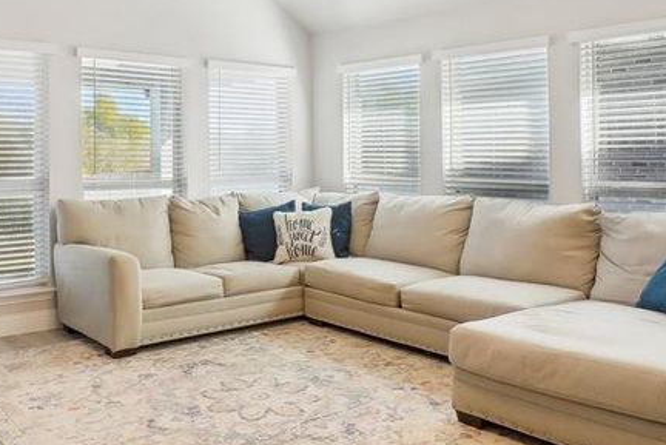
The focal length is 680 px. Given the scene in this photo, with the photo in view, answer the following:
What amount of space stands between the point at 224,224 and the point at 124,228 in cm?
80

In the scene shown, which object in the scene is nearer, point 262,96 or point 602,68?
point 602,68

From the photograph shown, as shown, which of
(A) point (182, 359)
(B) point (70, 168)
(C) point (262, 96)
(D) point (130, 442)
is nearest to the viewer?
(D) point (130, 442)

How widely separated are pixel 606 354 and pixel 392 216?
2.65m

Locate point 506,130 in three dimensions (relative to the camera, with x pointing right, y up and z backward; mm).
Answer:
(1277, 698, -5043)

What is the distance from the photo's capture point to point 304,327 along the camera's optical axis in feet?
16.1

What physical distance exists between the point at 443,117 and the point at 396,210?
89 cm

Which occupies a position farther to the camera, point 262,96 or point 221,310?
point 262,96

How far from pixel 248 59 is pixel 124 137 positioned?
142cm

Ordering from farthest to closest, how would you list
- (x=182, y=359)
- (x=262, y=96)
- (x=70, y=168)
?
(x=262, y=96) > (x=70, y=168) > (x=182, y=359)

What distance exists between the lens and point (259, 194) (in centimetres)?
561

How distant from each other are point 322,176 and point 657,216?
10.7 feet

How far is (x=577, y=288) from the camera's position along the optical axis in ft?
13.3

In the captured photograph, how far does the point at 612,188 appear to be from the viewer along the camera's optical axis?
14.8 ft

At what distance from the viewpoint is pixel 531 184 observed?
495 centimetres

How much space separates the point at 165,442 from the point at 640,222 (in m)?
2.78

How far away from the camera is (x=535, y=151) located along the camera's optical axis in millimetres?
4897

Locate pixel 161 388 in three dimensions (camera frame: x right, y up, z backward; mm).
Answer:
(-913, -869, -3600)

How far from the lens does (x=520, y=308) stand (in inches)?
144

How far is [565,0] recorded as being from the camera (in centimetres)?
462

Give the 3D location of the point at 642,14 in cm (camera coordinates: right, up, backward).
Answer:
(193, 131, -425)

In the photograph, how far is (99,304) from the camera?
4145 millimetres

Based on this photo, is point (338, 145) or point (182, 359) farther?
point (338, 145)
